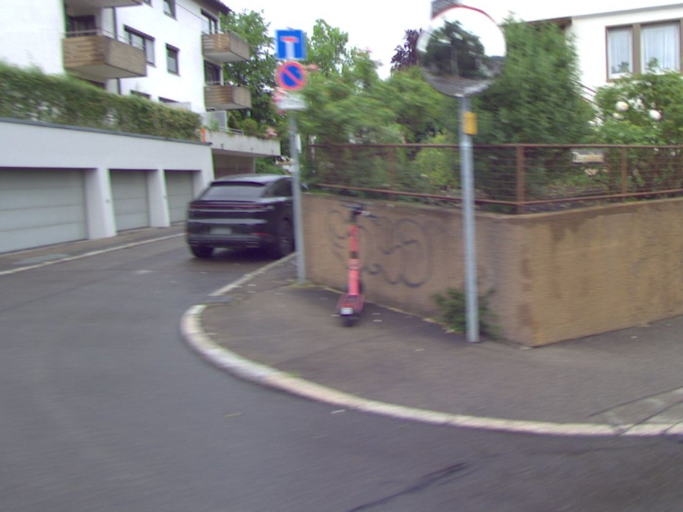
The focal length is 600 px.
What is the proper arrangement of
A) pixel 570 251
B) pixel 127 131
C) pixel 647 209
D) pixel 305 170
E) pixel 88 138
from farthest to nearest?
pixel 127 131
pixel 88 138
pixel 305 170
pixel 647 209
pixel 570 251

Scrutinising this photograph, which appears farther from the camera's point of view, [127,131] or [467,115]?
[127,131]

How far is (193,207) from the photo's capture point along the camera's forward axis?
1183 cm

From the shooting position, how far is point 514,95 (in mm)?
6195

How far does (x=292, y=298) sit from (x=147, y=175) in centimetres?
1491

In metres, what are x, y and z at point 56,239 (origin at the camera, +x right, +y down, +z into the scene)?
(-7.71, -0.47, 16.83)

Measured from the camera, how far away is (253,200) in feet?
37.9

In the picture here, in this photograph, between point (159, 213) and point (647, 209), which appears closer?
point (647, 209)

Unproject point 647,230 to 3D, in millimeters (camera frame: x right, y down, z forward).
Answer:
(3675, -294, 6924)

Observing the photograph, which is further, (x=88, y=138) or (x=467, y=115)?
(x=88, y=138)

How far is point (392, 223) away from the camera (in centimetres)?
733

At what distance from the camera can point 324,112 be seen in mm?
7922

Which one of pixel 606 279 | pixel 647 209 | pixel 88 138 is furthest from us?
pixel 88 138

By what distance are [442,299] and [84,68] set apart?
1984 cm

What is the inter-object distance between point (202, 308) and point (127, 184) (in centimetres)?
1383

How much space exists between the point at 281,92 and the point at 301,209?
1.76 metres

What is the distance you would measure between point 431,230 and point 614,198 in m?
2.94

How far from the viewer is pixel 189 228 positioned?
38.9 feet

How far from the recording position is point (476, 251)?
5.86 metres

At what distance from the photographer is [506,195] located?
21.4 feet

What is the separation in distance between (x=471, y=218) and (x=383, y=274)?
69.3 inches

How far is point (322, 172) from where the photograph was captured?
902 cm

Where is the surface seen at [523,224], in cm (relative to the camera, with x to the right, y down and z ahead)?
(178, -30, 572)
